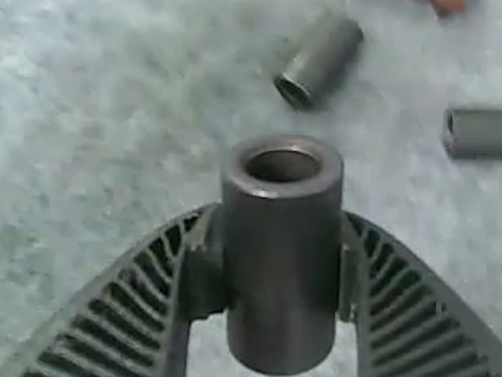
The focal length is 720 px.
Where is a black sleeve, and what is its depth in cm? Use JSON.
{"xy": [279, 247], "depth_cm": 11.1}
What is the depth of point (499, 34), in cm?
28.1
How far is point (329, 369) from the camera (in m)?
0.225
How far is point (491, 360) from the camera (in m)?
0.090
